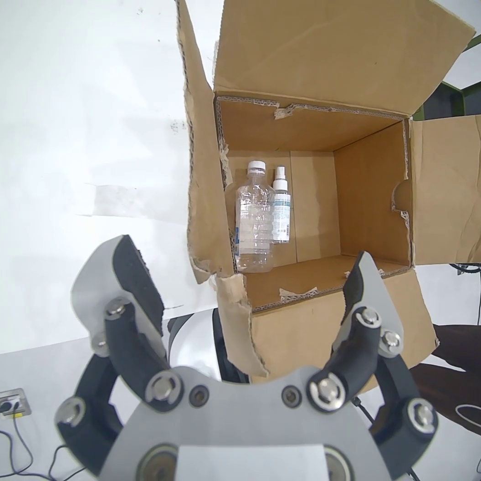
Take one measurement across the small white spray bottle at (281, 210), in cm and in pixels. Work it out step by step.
Real span ≈ 13.8 cm
Edges: (281, 243), (282, 166)
Span in pixels = √((282 - 281)² + (243 - 166)²) = 77 px
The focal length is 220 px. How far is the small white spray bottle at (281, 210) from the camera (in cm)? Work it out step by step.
Depth = focal length × real span / span in pixels = 220 × 13.8 / 77 = 39.4 cm
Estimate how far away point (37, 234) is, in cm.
29.1
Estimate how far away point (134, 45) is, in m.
0.316
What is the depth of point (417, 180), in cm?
32.7
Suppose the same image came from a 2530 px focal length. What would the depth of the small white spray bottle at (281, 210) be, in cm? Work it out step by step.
Depth = focal length × real span / span in pixels = 2530 × 13.8 / 77 = 453.4 cm
